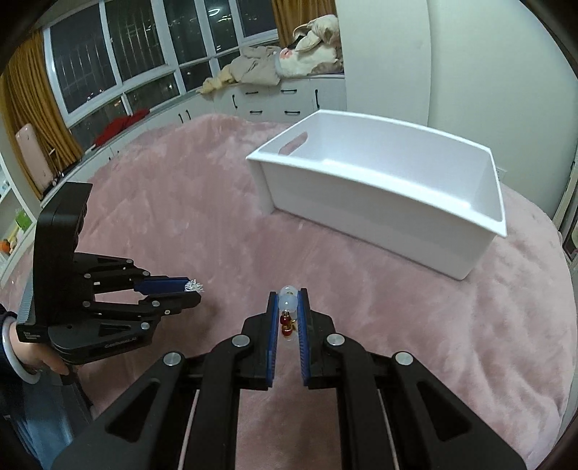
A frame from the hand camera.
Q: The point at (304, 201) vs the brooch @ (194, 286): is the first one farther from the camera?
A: Yes.
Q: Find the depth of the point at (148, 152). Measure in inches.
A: 20 in.
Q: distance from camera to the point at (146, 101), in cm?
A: 165 cm.
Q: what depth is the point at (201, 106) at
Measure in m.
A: 1.64 m.
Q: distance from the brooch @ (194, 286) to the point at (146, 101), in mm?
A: 2528 mm.
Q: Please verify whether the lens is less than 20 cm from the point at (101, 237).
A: No.
